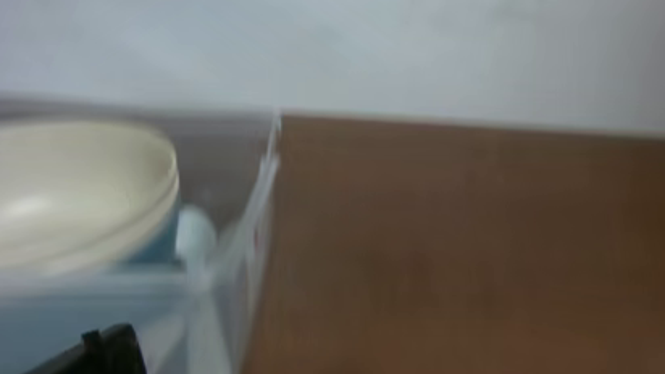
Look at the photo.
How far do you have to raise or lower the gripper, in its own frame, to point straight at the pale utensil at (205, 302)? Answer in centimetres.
down by 8.5

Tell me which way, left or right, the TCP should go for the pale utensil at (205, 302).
left

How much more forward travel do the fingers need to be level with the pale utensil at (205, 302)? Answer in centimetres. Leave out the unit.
11.5

